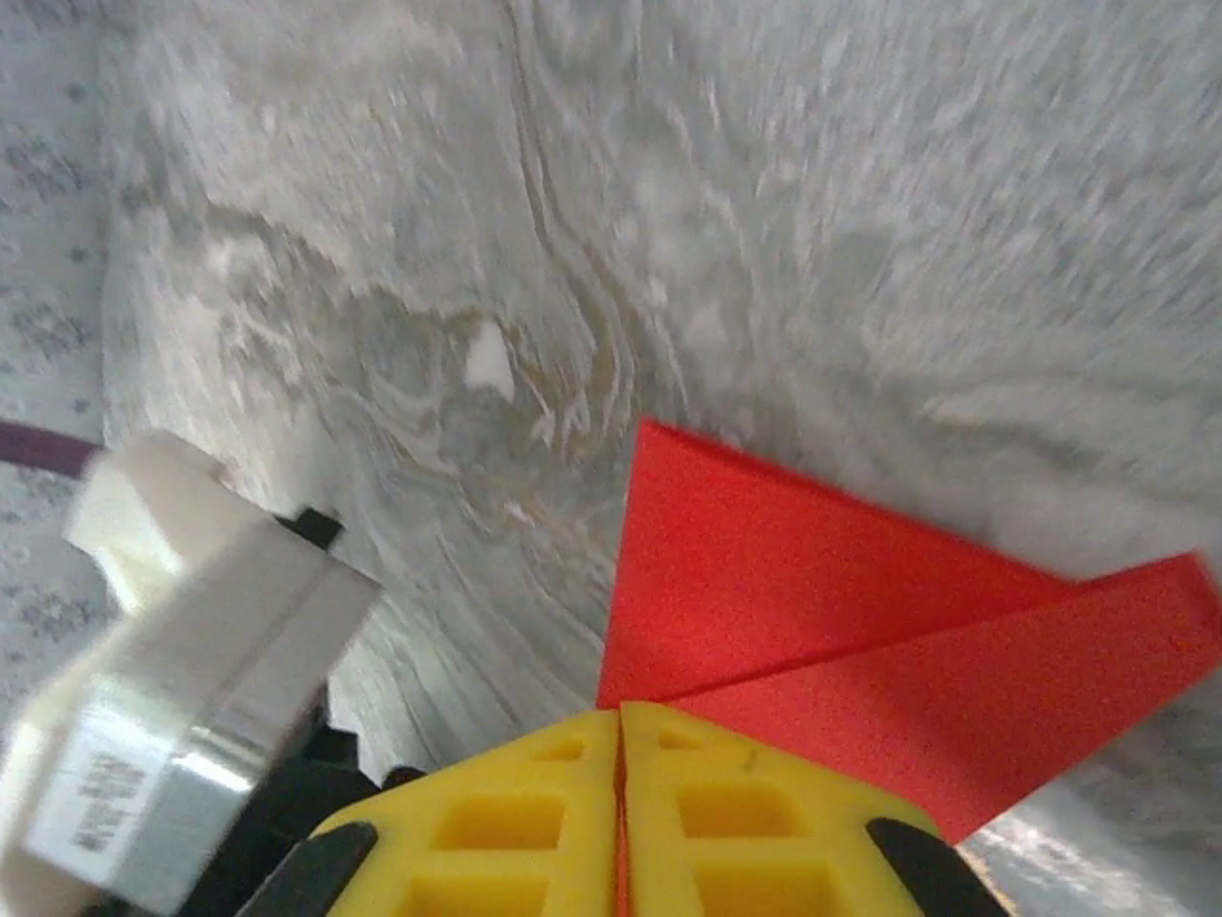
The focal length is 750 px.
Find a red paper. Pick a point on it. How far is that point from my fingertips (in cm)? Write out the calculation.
Where the fingertips would meet: pixel (622, 741), depth ≈ 9.3 cm
Red paper: pixel (965, 717), depth ≈ 9.9 cm
Forward = object depth − fingertip depth = 9.9 − 9.3 = 0.6 cm
Right of the fingertips ≈ 4.6 cm
Down from the fingertips ≈ -0.1 cm
Total distance = √(forward² + right² + down²) = √(0.6² + 4.6² + (-0.1)²) = 4.6 cm
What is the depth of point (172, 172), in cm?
39.5
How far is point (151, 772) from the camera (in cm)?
10.1
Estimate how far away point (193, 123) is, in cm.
36.1
